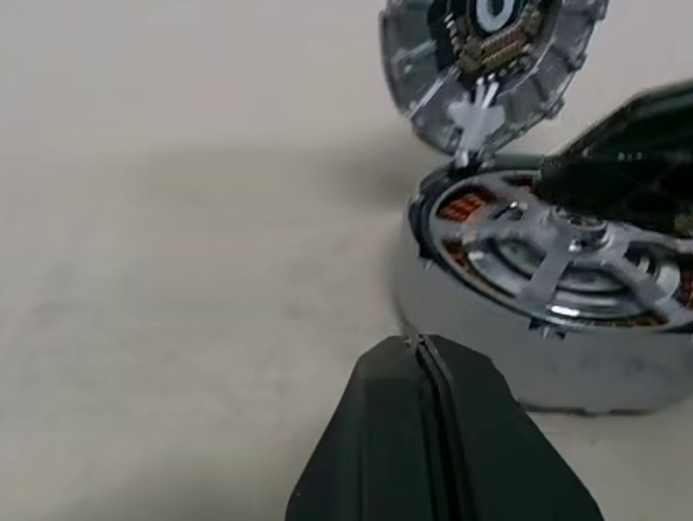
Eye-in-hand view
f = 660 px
Seen from the camera, the ribbed silver lid seen at 492,20 lies at a depth of 20 cm.
A string stretched from the ribbed silver lid seen at 492,20 to the motor housing seen at 583,374 would measure 11 cm.
Relative to the camera, the spoked rotor seen at 569,255 sits at a depth of 17 cm.
From the look of it, the motor housing seen at 583,374 is 15 cm from the camera.
The front-to-back separation from the spot at 427,227 back to the spot at 503,85 is 3 cm.
Along the camera's viewing axis, the spot at 114,262 is 19 cm out.
In this image, the spot at 482,47 is behind the spot at 573,386 by roughly 5 cm.
